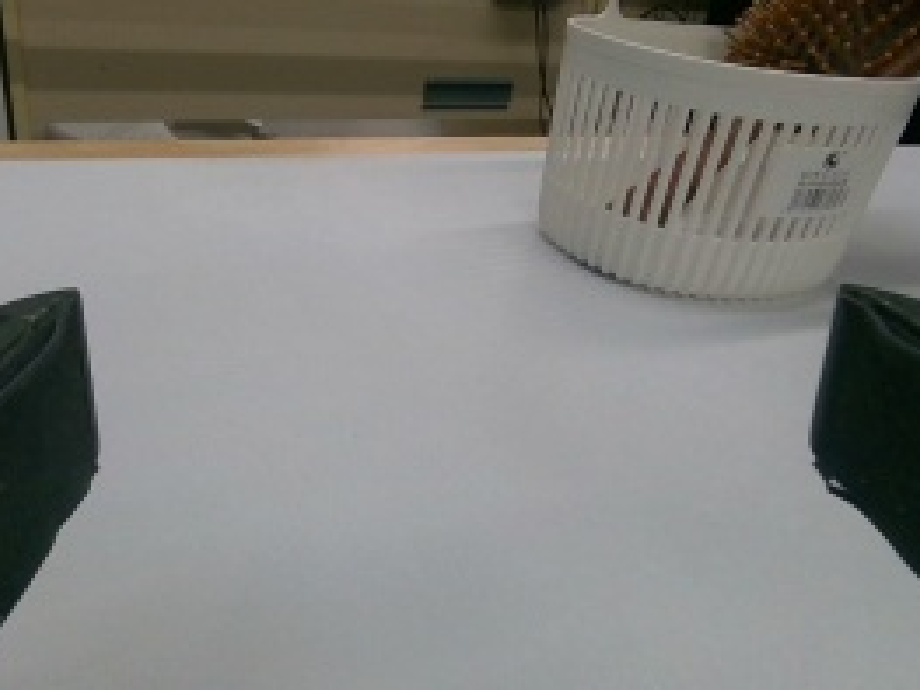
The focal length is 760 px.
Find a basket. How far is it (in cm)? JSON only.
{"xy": [718, 155], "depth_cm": 30.2}
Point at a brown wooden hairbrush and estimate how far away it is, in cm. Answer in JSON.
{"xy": [858, 19], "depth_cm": 33.6}
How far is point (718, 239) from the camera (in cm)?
31.6
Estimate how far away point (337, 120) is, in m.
1.565
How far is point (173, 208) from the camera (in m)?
0.368
